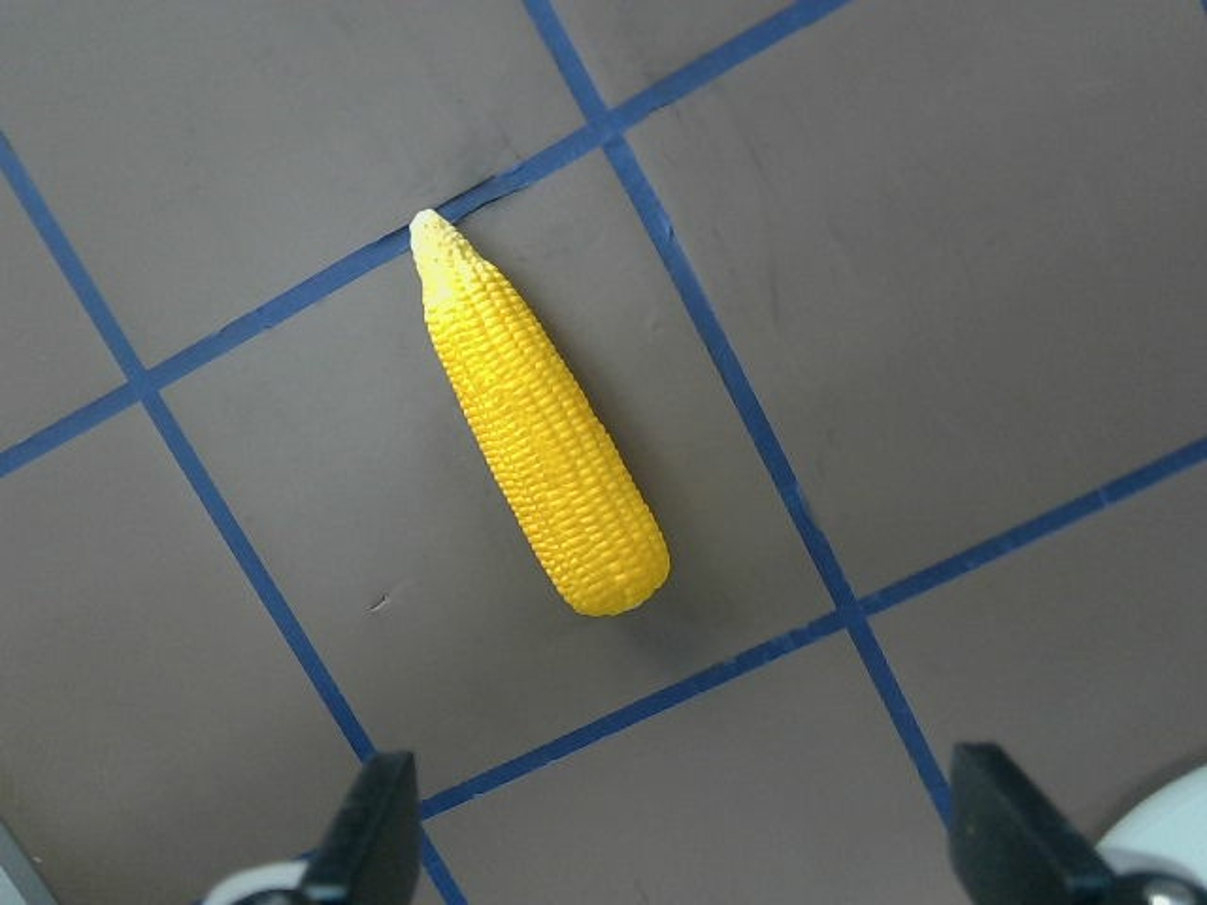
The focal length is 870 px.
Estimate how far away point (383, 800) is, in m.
0.13
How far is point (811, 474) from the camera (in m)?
0.39
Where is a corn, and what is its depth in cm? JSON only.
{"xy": [562, 479], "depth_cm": 34.9}
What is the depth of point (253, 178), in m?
0.38
